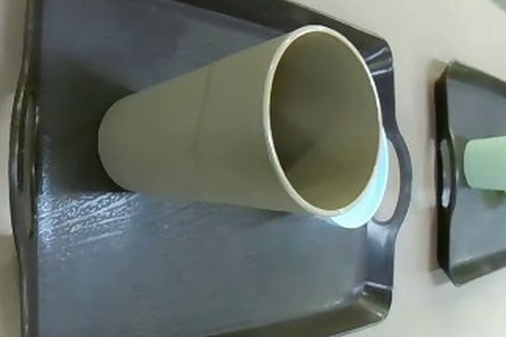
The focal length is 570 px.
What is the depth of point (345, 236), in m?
0.53
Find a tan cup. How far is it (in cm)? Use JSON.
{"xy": [306, 127], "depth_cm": 30.5}
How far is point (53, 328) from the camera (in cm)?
34.1
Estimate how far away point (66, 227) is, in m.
0.35
